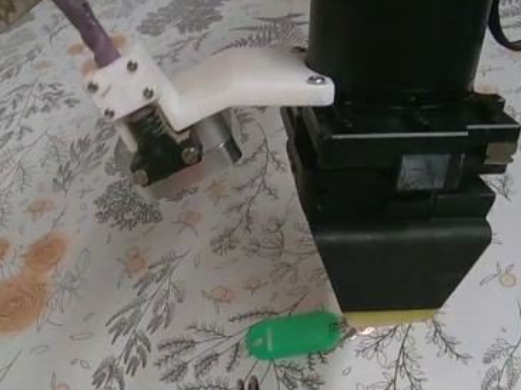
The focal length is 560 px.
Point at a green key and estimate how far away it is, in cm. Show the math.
Location: (311, 332)
Edges: (292, 316), (299, 354)
Span in pixels = √((299 - 292)² + (354 - 316)²) = 39 px
Physical span ≈ 2.0 cm
Depth = focal length · physical span / span in pixels = 560 · 2.0 / 39 = 28.7 cm
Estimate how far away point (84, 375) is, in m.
0.294
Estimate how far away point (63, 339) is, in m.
0.313
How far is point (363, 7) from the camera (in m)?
0.157
